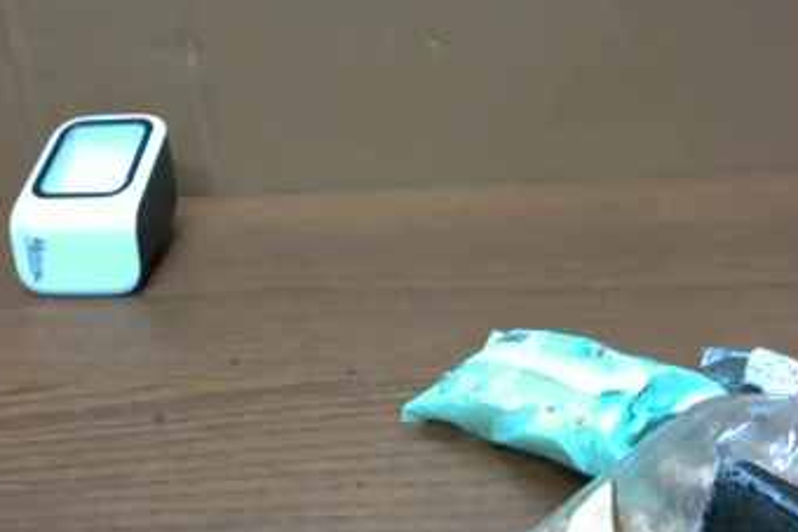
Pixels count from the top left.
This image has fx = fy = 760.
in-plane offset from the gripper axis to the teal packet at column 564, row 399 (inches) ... right: 3.8, then down: 5.1
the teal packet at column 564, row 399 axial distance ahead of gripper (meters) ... 0.189
